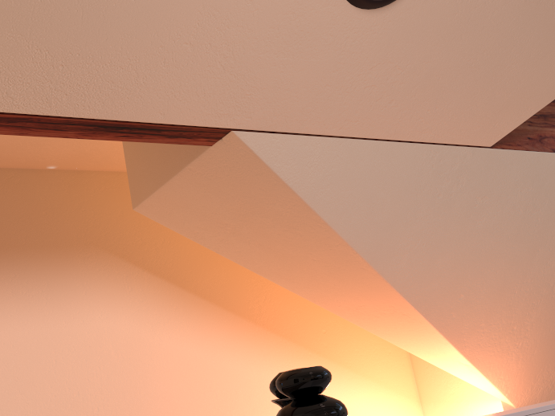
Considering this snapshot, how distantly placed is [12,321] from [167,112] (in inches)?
55.2

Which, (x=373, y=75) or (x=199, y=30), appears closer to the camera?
(x=199, y=30)

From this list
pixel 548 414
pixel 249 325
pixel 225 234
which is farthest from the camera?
pixel 249 325

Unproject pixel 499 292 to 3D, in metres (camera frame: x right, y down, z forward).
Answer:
(0.93, 0.36, 2.98)

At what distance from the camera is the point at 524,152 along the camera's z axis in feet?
9.04

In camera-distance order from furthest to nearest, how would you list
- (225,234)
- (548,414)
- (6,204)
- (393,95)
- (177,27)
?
(6,204)
(225,234)
(393,95)
(548,414)
(177,27)

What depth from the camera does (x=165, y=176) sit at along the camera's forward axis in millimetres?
2421

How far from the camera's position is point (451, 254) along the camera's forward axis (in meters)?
2.73

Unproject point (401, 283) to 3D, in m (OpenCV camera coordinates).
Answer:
(0.46, 0.28, 2.64)

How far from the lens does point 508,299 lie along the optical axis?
3030mm

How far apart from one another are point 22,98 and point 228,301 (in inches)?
73.3

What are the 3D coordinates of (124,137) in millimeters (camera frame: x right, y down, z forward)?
(-421, -193, 1973)

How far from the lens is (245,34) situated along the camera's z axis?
1.86 metres

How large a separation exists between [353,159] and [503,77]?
0.58m

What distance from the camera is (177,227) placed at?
106 inches

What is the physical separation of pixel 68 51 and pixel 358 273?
1355mm

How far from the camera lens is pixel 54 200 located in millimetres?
3103

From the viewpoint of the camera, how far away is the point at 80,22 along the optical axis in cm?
164

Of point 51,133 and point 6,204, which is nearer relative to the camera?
point 51,133

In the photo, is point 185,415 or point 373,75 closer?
point 373,75

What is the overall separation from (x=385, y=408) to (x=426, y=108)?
190 cm

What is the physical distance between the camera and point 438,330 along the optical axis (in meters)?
2.86

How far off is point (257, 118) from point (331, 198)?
418 mm
